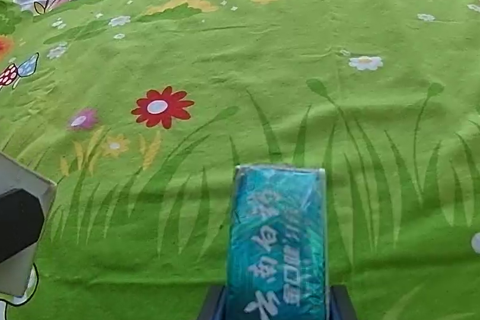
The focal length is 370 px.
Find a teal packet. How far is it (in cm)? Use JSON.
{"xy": [277, 269], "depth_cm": 10.6}
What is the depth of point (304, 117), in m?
0.189
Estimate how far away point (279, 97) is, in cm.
20.0
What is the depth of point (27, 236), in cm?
9.4
